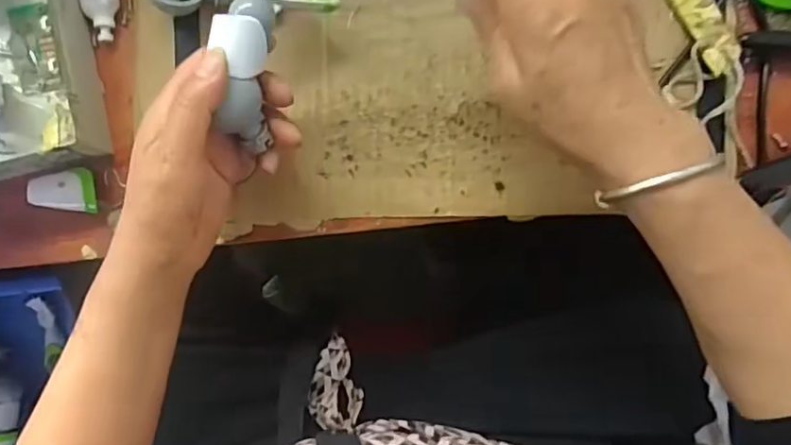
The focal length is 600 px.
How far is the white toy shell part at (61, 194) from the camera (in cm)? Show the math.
Edges: (26, 191), (96, 191)
Physical span ~ 4.6 cm
Span in the image = 96 - 26 = 70 px
Depth = focal length * physical span / span in the image = 600 * 4.6 / 70 = 39.4 cm
